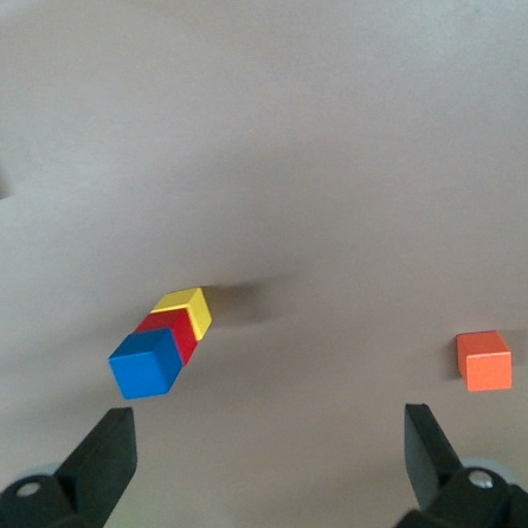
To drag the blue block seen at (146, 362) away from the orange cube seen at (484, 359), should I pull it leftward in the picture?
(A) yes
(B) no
A
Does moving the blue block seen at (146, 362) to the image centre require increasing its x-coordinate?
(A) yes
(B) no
A
